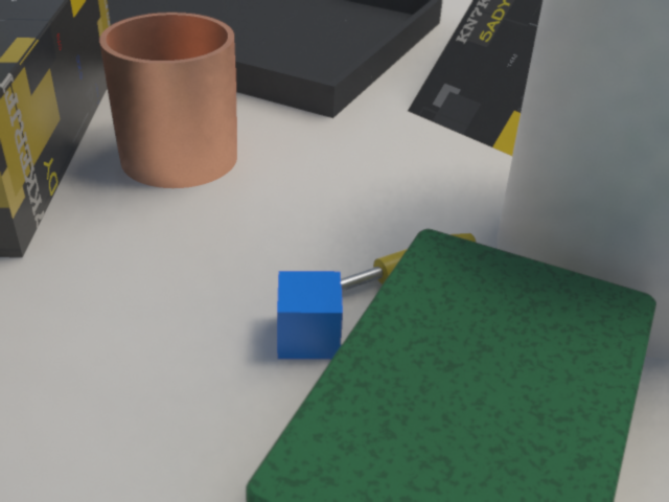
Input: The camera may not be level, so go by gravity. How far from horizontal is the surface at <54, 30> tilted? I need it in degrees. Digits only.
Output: 90
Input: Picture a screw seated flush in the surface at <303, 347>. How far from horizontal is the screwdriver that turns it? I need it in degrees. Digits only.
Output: 0
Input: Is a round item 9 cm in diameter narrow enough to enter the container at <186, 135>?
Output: No.
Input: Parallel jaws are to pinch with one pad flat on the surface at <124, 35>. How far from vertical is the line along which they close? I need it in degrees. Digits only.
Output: 90
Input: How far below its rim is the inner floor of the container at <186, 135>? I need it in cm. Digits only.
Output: 5
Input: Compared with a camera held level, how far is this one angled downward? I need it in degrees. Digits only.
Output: 37
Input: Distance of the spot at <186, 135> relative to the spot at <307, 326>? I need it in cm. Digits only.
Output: 10
